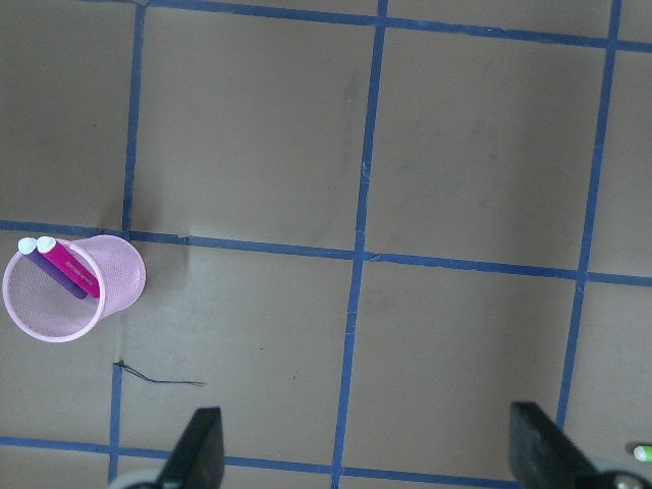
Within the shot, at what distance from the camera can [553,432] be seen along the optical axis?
0.404ft

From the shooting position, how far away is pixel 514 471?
142 mm

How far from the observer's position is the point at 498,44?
19.03 inches

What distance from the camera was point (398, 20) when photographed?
48.2cm

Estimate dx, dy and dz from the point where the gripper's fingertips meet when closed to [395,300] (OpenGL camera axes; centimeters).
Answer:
(6.1, -0.2, -34.7)

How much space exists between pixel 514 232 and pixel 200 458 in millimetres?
449

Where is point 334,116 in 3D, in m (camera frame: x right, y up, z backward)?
(0.007, 0.132, -0.490)

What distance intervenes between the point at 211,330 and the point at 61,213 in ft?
0.66

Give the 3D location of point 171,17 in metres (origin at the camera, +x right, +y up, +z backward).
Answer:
(-0.159, 0.231, -0.481)

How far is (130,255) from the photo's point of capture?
477 mm

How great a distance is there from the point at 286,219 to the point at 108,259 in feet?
0.57

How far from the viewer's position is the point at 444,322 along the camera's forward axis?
0.51 metres

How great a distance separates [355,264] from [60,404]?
1.173 ft

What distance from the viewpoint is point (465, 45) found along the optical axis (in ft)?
1.59

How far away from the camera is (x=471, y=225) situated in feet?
1.64

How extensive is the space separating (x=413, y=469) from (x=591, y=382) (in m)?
0.22

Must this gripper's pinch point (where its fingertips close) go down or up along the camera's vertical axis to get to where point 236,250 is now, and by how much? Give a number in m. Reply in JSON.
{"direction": "up", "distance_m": 0.052}

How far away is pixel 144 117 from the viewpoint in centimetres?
49.0

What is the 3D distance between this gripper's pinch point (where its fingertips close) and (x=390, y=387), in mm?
373

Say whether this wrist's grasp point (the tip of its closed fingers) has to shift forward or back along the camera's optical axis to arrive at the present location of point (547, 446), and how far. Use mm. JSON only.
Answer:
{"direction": "back", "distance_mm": 41}

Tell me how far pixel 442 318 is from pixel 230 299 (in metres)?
0.23

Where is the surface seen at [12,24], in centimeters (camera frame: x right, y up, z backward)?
(-32.4, 22.6, -48.2)
